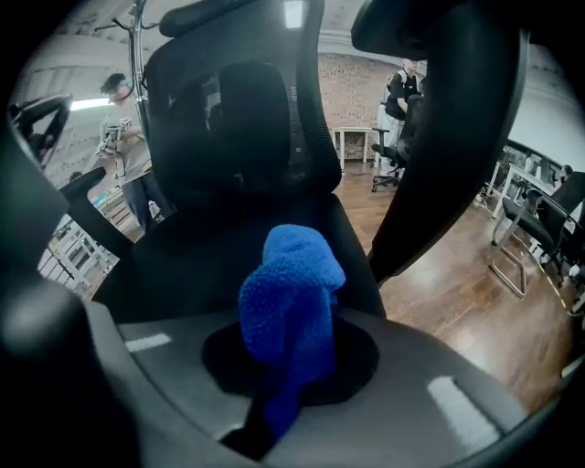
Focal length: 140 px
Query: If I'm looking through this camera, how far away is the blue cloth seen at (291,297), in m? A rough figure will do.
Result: 0.06 meters.
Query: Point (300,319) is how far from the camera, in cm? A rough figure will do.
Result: 6 centimeters.
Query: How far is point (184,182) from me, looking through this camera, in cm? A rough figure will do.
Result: 27 centimeters.
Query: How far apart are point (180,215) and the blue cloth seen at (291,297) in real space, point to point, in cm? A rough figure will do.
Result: 43 centimeters.
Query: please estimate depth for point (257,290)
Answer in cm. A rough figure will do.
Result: 6 centimeters.
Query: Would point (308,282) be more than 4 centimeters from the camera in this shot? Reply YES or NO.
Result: YES.
